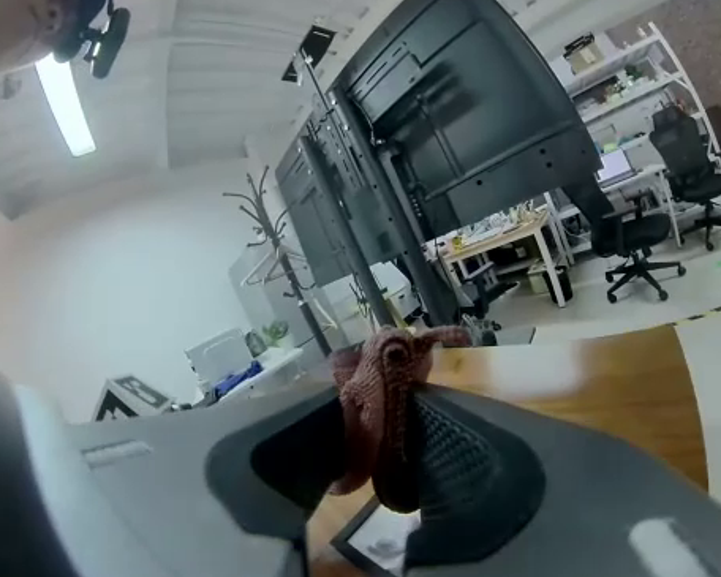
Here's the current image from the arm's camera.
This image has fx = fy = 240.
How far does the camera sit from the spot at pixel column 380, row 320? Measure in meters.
0.730 meters

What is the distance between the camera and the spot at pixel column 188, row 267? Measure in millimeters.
1907 millimeters

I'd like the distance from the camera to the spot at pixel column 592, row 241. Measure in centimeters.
124.3 centimeters

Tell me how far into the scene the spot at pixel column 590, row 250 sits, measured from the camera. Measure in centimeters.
200.3 centimeters

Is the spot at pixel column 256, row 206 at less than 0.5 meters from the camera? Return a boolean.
false

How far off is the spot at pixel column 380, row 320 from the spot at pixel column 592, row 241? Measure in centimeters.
172.5 centimeters

